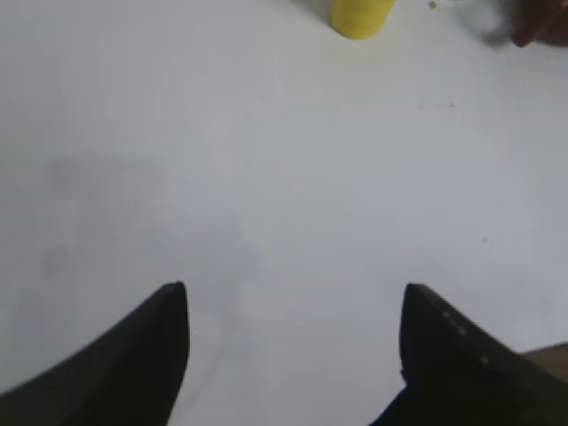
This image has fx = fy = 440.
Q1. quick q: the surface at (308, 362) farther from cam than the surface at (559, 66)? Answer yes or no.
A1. no

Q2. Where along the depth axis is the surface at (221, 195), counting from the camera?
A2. Somewhere near 343 millimeters.

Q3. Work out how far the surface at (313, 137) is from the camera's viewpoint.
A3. It's about 358 millimeters away.

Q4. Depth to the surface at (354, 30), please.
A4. It's about 371 millimeters away.

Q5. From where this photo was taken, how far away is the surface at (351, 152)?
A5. 356 millimeters from the camera.

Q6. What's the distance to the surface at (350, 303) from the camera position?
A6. 323 millimeters, roughly.

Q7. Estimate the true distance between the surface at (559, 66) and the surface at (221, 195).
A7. Looks like 311 millimeters.

